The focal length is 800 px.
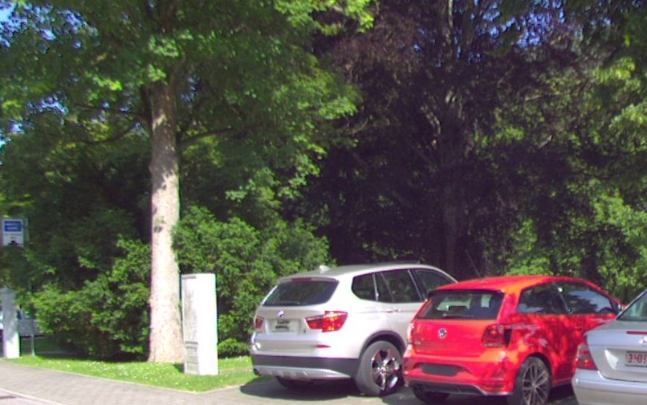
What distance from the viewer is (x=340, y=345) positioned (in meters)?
9.74

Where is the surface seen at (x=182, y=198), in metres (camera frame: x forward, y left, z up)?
(20.33, 3.31, 0.04)

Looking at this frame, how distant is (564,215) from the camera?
3327 cm

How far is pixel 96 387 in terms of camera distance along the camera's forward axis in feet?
44.4

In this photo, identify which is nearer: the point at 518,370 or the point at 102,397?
the point at 518,370

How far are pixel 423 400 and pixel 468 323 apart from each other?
4.35 feet

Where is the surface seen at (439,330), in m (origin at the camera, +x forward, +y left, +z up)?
(8.27, -1.22, -1.30)

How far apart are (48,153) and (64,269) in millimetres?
5903

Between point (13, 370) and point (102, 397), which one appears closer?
point (102, 397)

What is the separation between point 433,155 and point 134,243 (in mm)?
18867

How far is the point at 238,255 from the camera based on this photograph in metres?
18.1

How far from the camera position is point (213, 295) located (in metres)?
13.6

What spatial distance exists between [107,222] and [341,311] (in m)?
10.5

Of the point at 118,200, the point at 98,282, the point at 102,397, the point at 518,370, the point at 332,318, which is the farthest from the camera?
the point at 118,200

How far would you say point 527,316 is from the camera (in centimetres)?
835

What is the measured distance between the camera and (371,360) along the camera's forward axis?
9.98m

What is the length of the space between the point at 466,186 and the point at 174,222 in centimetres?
1365

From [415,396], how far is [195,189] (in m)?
21.0

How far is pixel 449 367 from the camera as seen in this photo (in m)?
8.26

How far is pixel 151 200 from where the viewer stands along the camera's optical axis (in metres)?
20.0

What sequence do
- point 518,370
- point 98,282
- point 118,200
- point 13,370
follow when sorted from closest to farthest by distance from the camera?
point 518,370, point 13,370, point 98,282, point 118,200

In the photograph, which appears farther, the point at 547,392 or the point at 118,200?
the point at 118,200

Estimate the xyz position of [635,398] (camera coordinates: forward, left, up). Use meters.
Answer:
(6.06, -2.51, -1.53)
